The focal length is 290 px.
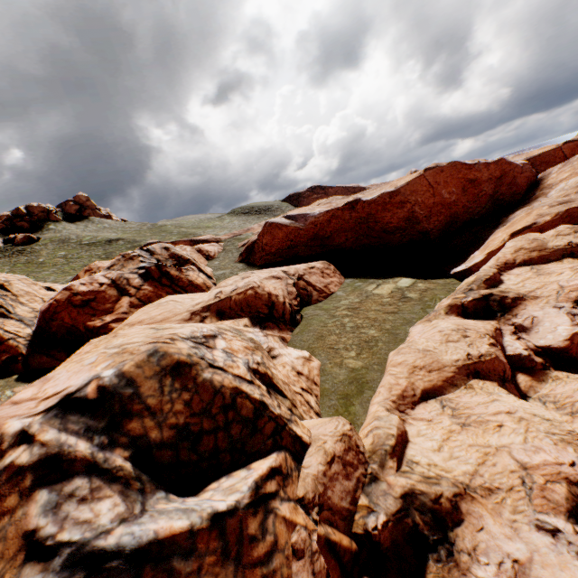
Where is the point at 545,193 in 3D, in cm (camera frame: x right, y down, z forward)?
(3117, -1160, 3519)

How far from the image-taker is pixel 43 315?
21.2 metres

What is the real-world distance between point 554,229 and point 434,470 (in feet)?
67.9

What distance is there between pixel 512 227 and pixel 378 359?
1916 centimetres

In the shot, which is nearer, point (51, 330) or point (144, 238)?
point (51, 330)

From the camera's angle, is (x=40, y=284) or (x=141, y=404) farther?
(x=40, y=284)

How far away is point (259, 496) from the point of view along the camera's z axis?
673 centimetres

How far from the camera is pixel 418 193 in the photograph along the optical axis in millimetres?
33375

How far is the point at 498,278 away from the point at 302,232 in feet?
72.2

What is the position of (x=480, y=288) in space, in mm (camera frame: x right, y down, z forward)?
(11794, -28, 17844)

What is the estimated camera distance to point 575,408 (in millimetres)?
11336

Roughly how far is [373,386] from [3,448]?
45.2 ft

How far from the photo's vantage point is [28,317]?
23.5 meters

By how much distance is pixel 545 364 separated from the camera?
552 inches

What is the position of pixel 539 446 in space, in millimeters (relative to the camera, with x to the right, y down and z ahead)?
(7202, 4529, 8305)

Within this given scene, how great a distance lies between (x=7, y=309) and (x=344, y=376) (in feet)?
87.1

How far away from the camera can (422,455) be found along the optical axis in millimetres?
9492

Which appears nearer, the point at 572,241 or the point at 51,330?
the point at 572,241

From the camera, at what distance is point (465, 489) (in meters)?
8.30

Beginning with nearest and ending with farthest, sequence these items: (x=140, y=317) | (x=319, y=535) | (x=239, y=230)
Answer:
(x=319, y=535) < (x=140, y=317) < (x=239, y=230)

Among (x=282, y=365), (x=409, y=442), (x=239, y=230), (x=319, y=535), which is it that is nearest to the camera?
(x=319, y=535)

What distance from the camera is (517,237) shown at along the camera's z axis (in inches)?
890

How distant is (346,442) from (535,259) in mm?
18548
